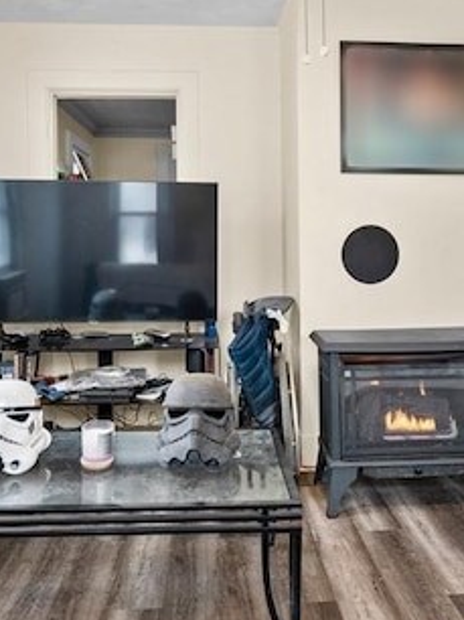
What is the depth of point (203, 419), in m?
2.064
